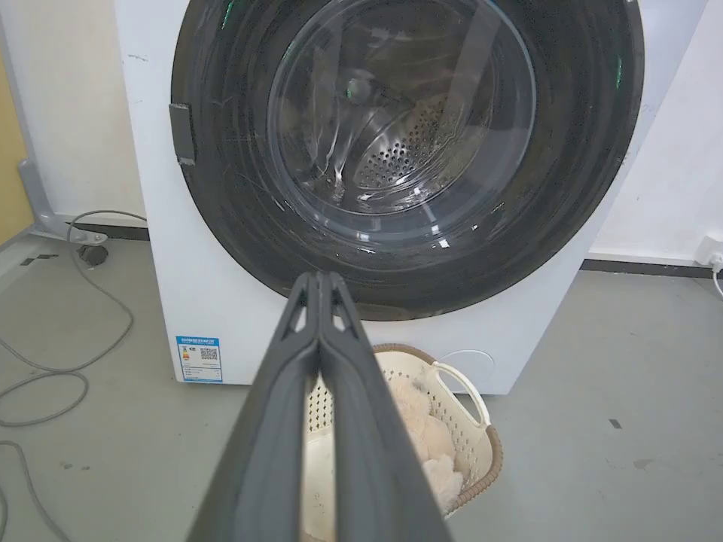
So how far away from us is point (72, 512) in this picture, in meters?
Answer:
0.477 meters or so.
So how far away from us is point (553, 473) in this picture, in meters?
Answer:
0.650 meters or so.
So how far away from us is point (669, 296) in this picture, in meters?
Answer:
1.186 meters or so.
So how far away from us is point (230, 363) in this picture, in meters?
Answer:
0.625 meters or so.
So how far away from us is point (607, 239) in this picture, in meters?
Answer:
1.196 meters or so.
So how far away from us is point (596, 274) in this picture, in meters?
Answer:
1.250 meters or so.
